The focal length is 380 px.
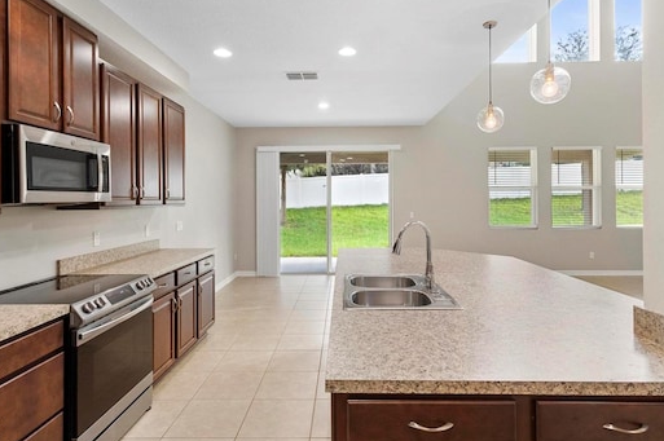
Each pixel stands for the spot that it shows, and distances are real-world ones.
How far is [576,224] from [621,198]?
88cm

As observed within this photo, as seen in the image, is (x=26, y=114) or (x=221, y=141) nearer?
(x=26, y=114)

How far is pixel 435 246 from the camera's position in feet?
22.1

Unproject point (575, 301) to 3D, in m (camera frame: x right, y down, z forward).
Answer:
(1.12, 0.37, 1.77)

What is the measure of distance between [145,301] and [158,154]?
1.45 m

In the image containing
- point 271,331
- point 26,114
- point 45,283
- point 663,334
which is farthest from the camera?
point 271,331

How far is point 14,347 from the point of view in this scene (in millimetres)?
1556

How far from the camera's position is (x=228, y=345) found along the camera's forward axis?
144 inches

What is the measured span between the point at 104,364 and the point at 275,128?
17.4ft

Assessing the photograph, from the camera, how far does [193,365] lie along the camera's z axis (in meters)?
3.25

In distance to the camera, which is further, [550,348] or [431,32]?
[431,32]

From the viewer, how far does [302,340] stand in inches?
149

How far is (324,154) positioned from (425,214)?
2.08 meters

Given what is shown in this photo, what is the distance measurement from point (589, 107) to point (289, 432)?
22.8ft

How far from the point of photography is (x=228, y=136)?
20.9ft

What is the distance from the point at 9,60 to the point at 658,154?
2.62m

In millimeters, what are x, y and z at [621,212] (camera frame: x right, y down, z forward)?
(4998, -142, 6522)

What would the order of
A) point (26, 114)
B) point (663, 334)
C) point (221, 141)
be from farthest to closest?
point (221, 141) → point (26, 114) → point (663, 334)

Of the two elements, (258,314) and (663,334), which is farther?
(258,314)

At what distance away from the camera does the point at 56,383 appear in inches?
70.7

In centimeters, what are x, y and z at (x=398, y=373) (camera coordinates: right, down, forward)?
(18, 42, 106)

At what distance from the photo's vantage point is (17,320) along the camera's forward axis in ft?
5.25

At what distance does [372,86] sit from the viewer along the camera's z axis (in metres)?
4.30
